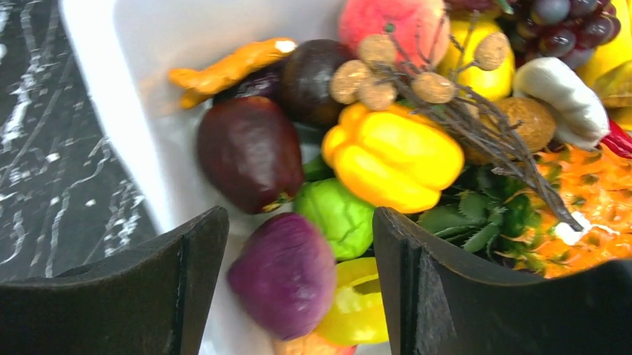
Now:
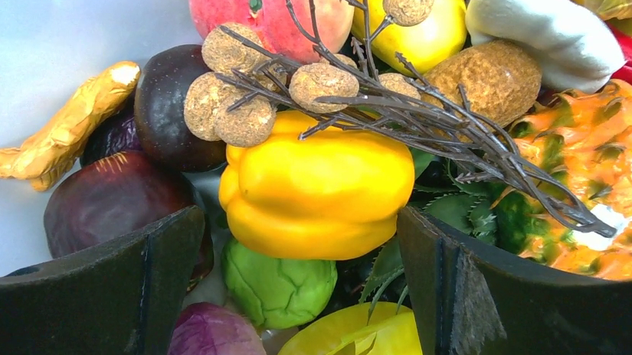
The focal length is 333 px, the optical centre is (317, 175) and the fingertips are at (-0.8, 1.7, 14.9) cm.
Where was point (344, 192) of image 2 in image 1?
[421, 158]
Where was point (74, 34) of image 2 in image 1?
[255, 10]
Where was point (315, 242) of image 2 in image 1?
[390, 188]
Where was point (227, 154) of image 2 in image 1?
[343, 116]
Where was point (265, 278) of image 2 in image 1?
[333, 214]
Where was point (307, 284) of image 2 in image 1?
[361, 228]
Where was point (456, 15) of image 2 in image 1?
[507, 76]
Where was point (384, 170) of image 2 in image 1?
[448, 155]
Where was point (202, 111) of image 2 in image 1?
[348, 81]
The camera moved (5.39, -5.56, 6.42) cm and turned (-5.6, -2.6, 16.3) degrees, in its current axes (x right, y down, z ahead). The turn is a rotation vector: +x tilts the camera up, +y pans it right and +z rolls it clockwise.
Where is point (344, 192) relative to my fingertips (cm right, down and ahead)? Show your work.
Same point in image 1: (421, 158)
Lens distortion: small
Corrected for the turn = (421, 158) rotated by (5.6, 2.6, -16.3) degrees = (425, 93)
Parallax in y = 93 − 192 = -99 px
Pixels from centre = 93 − 175 = -82 px
Depth = (focal length × move down − pixels from centre × move ahead) ÷ parallax = (333 × (-5.56) − (-82) × 6.42) ÷ (-99) = (-1851.48 − (-526.44)) ÷ (-99) = -1325.04 ÷ (-99) = 13.4 cm
Right of the camera = (x − centre x) × depth ÷ focal length = (344 − 317) × 13.4 ÷ 333 = 1.1 cm
Down from the camera = (y − centre y) × depth ÷ focal length = (192 − 175) × 13.4 ÷ 333 = 0.7 cm
From the fingertips = (right, down, depth) − fingertips = (1.1, 0.7, 13.4) − (-0.8, 1.7, 14.9) = (1.9, -1.0, -1.5) cm
Would closing now pinch that exact spot? no
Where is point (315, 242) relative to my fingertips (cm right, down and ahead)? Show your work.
Same point in image 1: (390, 188)
Lens distortion: small
Corrected for the turn = (390, 188) rotated by (5.6, 2.6, -16.3) degrees = (402, 132)
Parallax in y = 132 − 242 = -110 px
Pixels from centre = 132 − 175 = -43 px
Depth = (focal length × move down − pixels from centre × move ahead) ÷ parallax = (333 × (-5.56) − (-43) × 6.42) ÷ (-110) = (-1851.48 − (-276.06)) ÷ (-110) = -1575.42 ÷ (-110) = 14.3 cm
Right of the camera = (x − centre x) × depth ÷ focal length = (315 − 317) × 14.3 ÷ 333 = -0.1 cm
Down from the camera = (y − centre y) × depth ÷ focal length = (242 − 175) × 14.3 ÷ 333 = 2.9 cm
From the fingertips = (right, down, depth) − fingertips = (-0.1, 2.9, 14.3) − (-0.8, 1.7, 14.9) = (0.7, 1.2, -0.6) cm
Would closing now pinch that exact spot? yes
